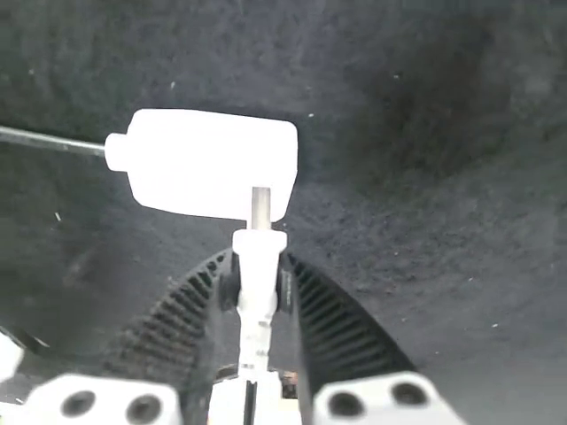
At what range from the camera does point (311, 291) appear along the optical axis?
109mm

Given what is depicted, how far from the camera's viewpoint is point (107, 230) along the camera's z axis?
0.162m

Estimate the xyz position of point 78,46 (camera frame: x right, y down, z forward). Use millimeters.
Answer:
(-52, -42, 105)

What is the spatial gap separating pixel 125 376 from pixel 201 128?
64mm

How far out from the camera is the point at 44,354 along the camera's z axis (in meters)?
0.257

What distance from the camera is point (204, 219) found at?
0.507ft

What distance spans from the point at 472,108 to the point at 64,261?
17.1 centimetres

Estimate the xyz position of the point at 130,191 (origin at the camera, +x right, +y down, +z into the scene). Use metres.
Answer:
(-0.053, -0.005, 0.145)

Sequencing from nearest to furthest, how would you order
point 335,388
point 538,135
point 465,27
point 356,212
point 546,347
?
point 335,388 → point 465,27 → point 538,135 → point 356,212 → point 546,347

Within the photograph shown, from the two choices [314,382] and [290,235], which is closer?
[314,382]

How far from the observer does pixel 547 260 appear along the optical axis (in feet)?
0.539

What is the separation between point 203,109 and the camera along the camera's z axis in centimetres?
11.8

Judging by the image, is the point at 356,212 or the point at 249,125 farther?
the point at 356,212

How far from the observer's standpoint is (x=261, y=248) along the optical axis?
4.64 inches

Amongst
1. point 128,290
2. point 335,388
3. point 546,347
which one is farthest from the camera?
point 546,347

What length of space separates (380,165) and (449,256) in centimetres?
6.0

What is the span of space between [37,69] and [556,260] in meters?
0.196

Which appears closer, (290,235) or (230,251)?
(230,251)

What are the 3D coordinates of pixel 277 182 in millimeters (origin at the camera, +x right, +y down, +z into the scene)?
(0, -7, 112)

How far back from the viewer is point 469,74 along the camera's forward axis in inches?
4.24

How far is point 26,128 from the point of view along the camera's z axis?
0.414ft

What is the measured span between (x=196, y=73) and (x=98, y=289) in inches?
5.17

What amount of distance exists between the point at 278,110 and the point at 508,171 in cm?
7.8
